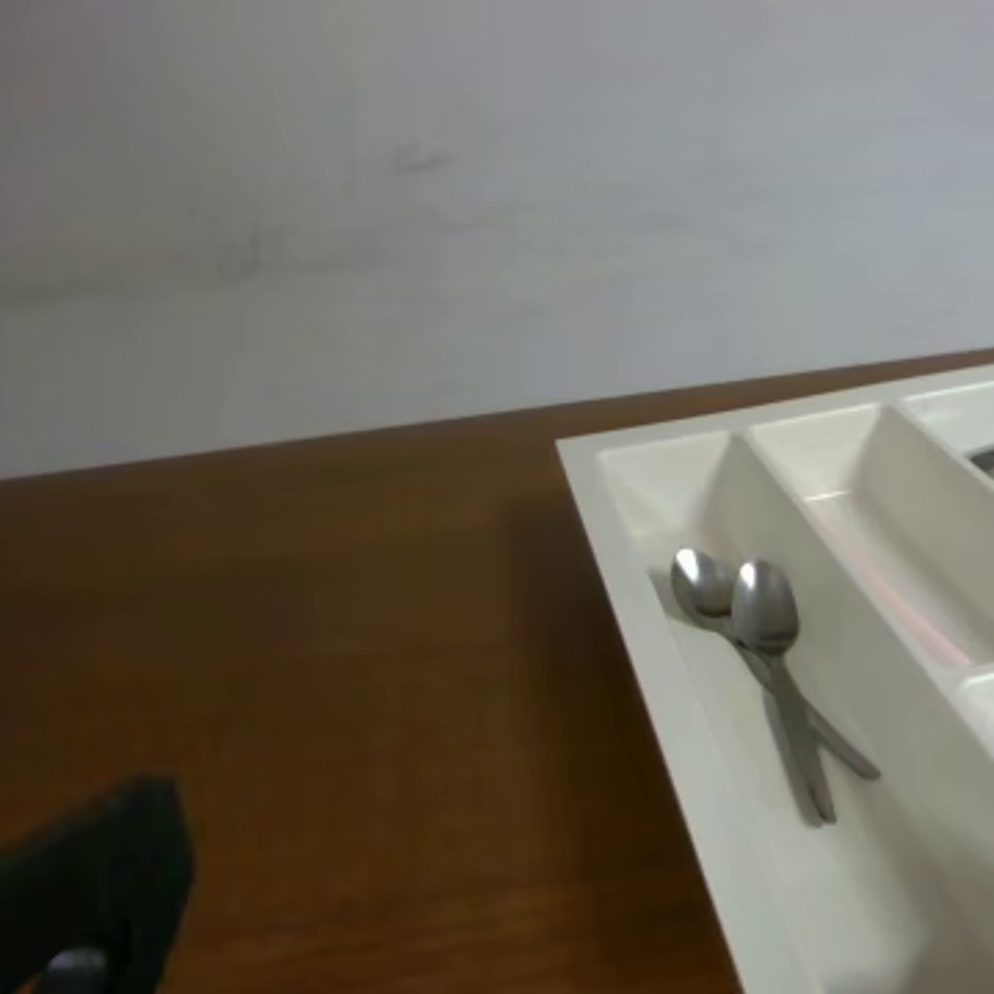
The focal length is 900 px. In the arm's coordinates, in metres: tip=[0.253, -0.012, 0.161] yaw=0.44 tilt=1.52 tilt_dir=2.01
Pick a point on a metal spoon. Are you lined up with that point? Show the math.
Metal spoon: at (705, 578)
Where the gripper would land if lowered vertically: below the image
Gap right in the image ≈ 0.026 m
Gap up in the image ≈ 0.266 m
Image right, in the arm's axes = (cos(yaw), sin(yaw)) = (cos(0.44), sin(0.44)) = (0.905, 0.426)
Image up, in the arm's axes = (-sin(yaw), cos(yaw)) = (-0.426, 0.905)
Move = gap right × image right + gap up × image up = 0.026 × (0.905, 0.426) + 0.266 × (-0.426, 0.905) = (-0.090, 0.252) m
Target = tip + move = (0.253, -0.012) + (-0.090, 0.252) = (0.163, 0.240) m
Distance to move = √((-0.090)² + 0.252²) = 0.268 m
Lined up (within 0.02 m)? 0.268 ≥ 0.02, so no
